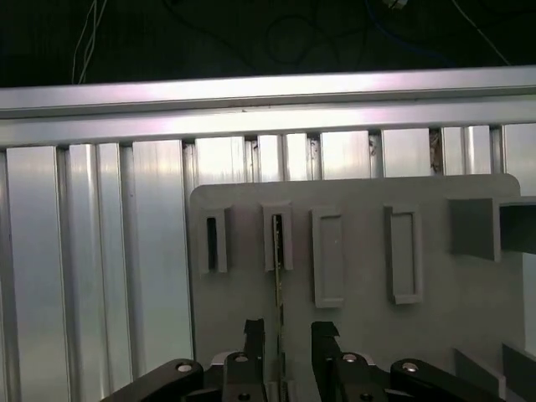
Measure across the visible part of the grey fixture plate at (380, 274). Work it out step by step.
Actual size ≈ 20.9 cm
Opposite edges: (191, 294), (522, 283)
Size in the image = √((522 − 191)² + (294 − 283)²) = 331 px
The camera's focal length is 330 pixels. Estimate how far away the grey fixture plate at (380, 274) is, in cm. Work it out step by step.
Distance = focal length × actual size ÷ size in the image = 330 × 20.9 ÷ 331 = 20.8 cm
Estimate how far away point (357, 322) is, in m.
0.205
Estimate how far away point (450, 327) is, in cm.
20.6
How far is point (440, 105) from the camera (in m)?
0.214
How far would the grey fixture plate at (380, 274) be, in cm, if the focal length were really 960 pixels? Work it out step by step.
Distance = focal length × actual size ÷ size in the image = 960 × 20.9 ÷ 331 = 60.6 cm
